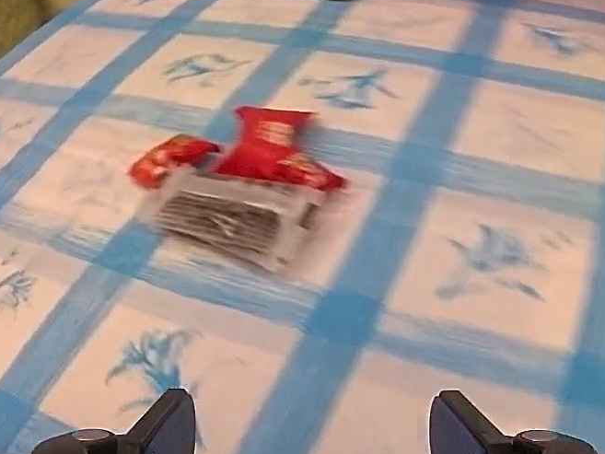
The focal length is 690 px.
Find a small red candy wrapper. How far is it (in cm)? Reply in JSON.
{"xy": [183, 149], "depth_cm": 38.7}
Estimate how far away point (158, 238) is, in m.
0.359
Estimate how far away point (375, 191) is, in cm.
36.9
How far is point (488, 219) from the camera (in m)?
0.345
